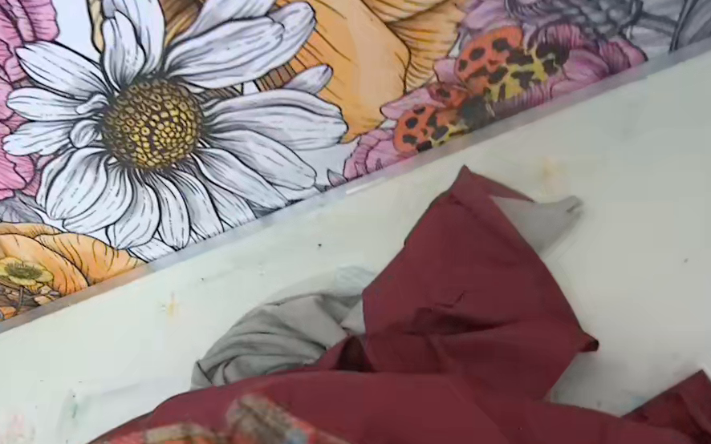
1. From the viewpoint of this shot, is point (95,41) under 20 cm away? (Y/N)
N
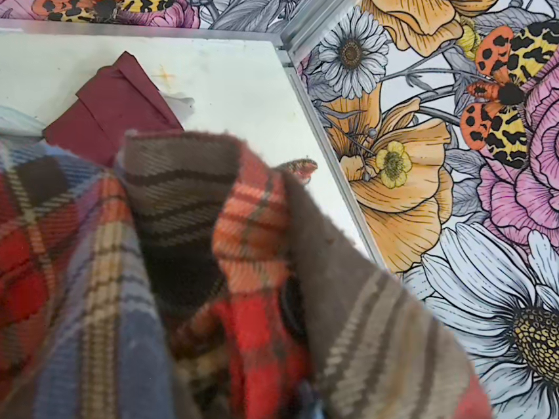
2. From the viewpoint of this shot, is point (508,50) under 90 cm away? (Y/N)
Y
